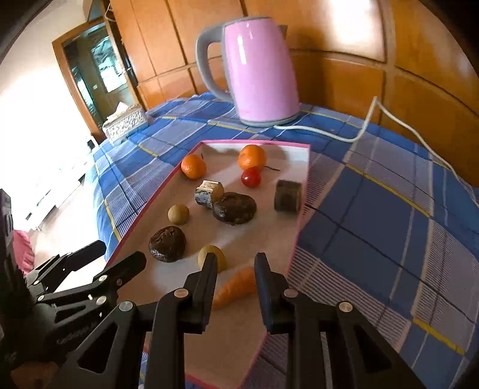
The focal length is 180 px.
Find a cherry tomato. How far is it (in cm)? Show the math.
Pixel: (250, 177)
Opposite edges: (241, 179), (260, 175)
Size in the image = √((260 − 241)² + (179 − 175)²) = 19 px
Real size ≈ 2.4 cm
Distance = focal length × real size ÷ size in the image = 180 × 2.4 ÷ 19 = 22.7 cm
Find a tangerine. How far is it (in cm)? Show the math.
Pixel: (193, 166)
Opposite edges: (184, 173), (202, 159)
Size in the image = √((202 − 184)² + (173 − 159)²) = 23 px
Real size ≈ 3.3 cm
Distance = focal length × real size ÷ size in the image = 180 × 3.3 ÷ 23 = 25.8 cm
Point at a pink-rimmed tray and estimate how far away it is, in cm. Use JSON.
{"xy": [220, 357], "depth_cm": 11.8}
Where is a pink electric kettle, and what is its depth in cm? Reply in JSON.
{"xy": [257, 61], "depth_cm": 24.9}
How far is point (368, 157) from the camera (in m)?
0.237
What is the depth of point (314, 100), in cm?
39.7
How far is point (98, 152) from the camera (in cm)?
58.7
